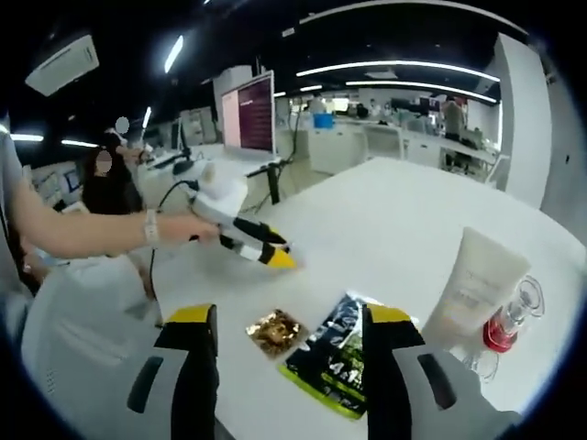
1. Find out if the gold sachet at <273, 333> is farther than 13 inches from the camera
No.
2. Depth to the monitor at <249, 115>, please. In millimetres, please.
Around 516 millimetres.
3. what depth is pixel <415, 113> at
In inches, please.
Its depth is about 139.0 inches.
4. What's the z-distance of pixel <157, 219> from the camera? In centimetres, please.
23.1 centimetres from the camera.
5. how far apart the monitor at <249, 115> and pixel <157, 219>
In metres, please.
Around 0.430 metres.
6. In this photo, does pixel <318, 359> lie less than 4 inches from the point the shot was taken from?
No.
